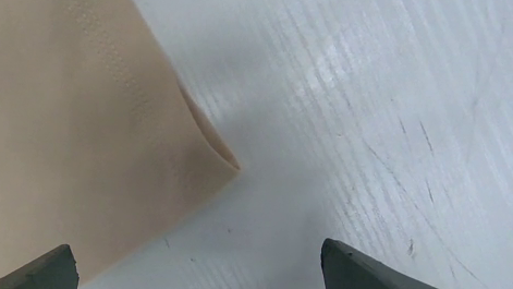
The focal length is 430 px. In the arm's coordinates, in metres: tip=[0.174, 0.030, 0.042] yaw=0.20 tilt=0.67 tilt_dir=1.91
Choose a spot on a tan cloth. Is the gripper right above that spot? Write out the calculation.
Tan cloth: at (25, 123)
Where the gripper would land: (208, 226)
Error right in the image ≈ -0.077 m
Error up in the image ≈ 0.043 m
Image right, in the arm's axes = (cos(yaw), sin(yaw)) = (cos(0.20), sin(0.20)) = (0.980, 0.199)
Image up, in the arm's axes = (-sin(yaw), cos(yaw)) = (-0.199, 0.980)
Move = error right × image right + error up × image up = -0.077 × (0.980, 0.199) + 0.043 × (-0.199, 0.980) = (-0.084, 0.027) m
Goal = tip + move = (0.174, 0.030) + (-0.084, 0.027) = (0.090, 0.057) m
Length of the move = √((-0.084)² + 0.027²) = 0.088 m
Lined up (within 0.02 m)? 0.088 ≥ 0.02, so no
